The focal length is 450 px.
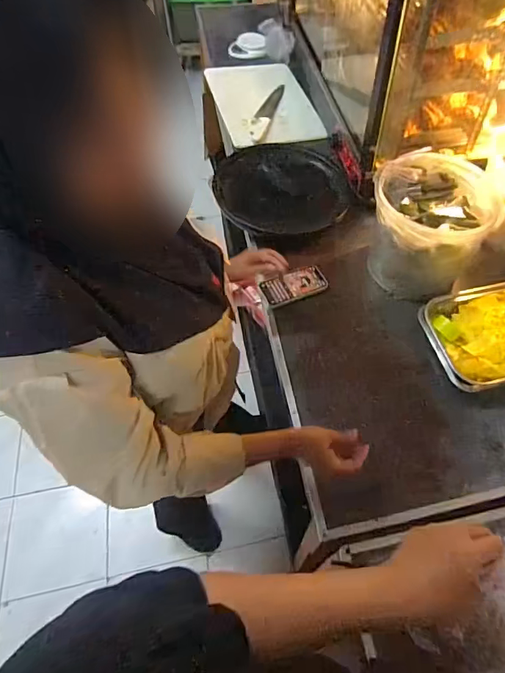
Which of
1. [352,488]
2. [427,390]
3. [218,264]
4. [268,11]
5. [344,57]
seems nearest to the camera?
[218,264]

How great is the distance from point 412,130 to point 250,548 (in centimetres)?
132.6

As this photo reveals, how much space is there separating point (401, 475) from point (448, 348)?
25.4cm

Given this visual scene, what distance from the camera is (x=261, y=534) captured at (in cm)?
150.6

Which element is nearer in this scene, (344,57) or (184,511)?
(344,57)

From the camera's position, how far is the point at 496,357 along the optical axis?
2.688 feet

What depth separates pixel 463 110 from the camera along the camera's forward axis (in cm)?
97.8

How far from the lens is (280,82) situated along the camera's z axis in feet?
4.693

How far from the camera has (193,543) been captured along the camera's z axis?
147.8 cm

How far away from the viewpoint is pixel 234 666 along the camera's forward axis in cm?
53.2

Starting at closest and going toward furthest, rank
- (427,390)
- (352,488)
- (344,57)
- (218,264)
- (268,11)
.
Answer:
(218,264), (352,488), (427,390), (344,57), (268,11)

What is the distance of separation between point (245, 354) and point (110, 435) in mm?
1117

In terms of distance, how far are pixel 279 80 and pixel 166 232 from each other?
43.53 inches

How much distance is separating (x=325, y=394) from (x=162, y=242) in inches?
17.01

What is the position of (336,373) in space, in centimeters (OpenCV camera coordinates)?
(17.1, 7.1, 87.8)

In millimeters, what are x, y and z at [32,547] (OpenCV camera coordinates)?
(-663, 638, 1484)

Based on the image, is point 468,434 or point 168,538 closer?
point 468,434

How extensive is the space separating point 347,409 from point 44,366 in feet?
1.780

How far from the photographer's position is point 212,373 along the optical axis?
705mm

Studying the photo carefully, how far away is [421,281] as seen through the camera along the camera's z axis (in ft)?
2.970

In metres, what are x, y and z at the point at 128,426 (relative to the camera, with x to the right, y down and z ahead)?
(-0.150, 0.109, 0.579)

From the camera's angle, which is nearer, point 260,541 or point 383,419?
point 383,419

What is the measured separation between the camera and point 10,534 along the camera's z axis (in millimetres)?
1489
